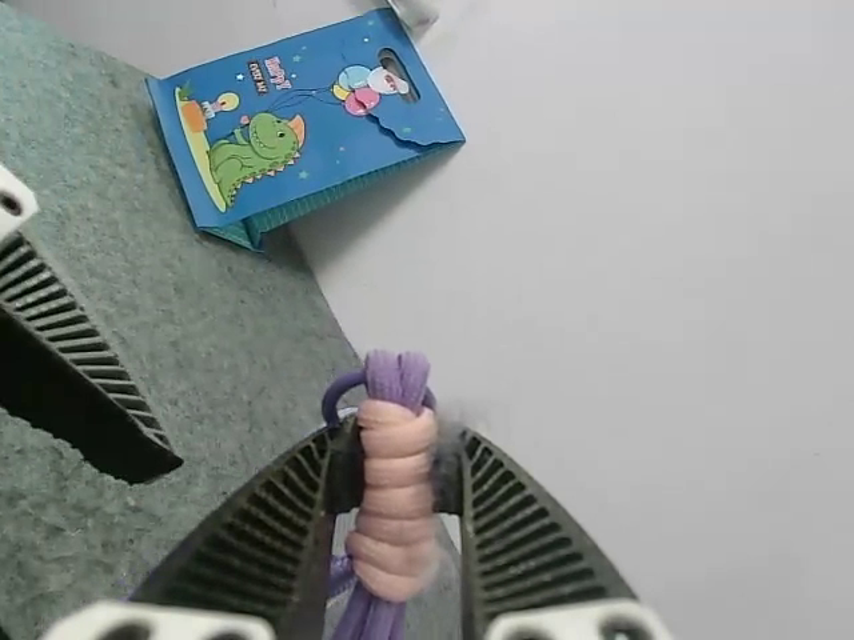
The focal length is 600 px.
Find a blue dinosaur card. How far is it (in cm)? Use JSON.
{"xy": [308, 112], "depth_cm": 59.8}
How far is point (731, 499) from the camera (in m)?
0.457
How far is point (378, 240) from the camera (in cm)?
63.6
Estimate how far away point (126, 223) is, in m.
0.486
